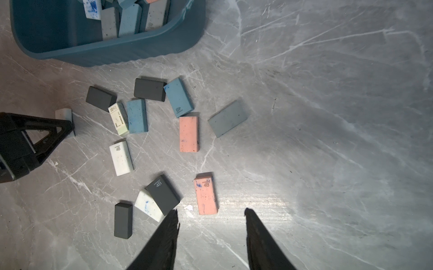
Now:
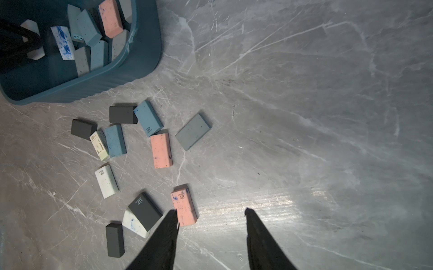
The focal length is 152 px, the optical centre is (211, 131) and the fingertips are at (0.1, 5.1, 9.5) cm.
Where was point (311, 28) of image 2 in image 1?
[370, 31]
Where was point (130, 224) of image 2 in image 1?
[144, 206]
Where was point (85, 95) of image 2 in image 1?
[109, 61]
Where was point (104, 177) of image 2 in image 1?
[120, 153]
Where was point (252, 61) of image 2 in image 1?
[302, 55]
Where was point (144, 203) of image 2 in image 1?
[163, 186]
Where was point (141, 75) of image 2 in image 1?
[179, 50]
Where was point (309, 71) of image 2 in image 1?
[361, 75]
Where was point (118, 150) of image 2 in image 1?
[140, 127]
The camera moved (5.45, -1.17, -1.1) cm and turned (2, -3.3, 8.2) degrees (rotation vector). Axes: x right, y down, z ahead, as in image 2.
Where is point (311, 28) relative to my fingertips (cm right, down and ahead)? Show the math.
Same point in image 1: (370, 31)
Lens distortion: small
With the camera's turn undone = (370, 31) rotated by (-2, 3.3, -8.2) degrees = (368, 10)
Disparity in x = 368 − 311 = 57 px
Pixels from centre = 368 − 211 = 157 px
Depth = (focal length × move right − pixels from centre × move ahead) / disparity = (152 × 5.45 − 157 × (-1.1)) / 57 = (828.4 − (-172.7)) / 57 = 1001.1 / 57 = 17.6 cm
Right of the camera ≈ 11.6 cm
Down from the camera ≈ -11.3 cm
From the fingertips = (right, down, depth) − fingertips = (11.6, -11.3, 17.6) − (0.1, 5.1, 9.5) = (11.5, -16.4, 8.1) cm
Between the fingers? no
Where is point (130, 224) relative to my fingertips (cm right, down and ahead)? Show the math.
Same point in image 1: (144, 206)
Lens distortion: small
With the camera's turn undone = (144, 206) rotated by (-2, 3.3, -8.2) degrees = (165, 219)
Disparity in x = 165 − 130 = 35 px
Pixels from centre = 165 − 211 = -46 px
Depth = (focal length × move right − pixels from centre × move ahead) / disparity = (152 × 5.45 − (-46) × (-1.1)) / 35 = (828.4 − 50.6) / 35 = 777.8 / 35 = 22.2 cm
Right of the camera ≈ -11.9 cm
Down from the camera ≈ 12.7 cm
From the fingertips = (right, down, depth) − fingertips = (-11.9, 12.7, 22.2) − (0.1, 5.1, 9.5) = (-12.0, 7.6, 12.7) cm
Between the fingers? no
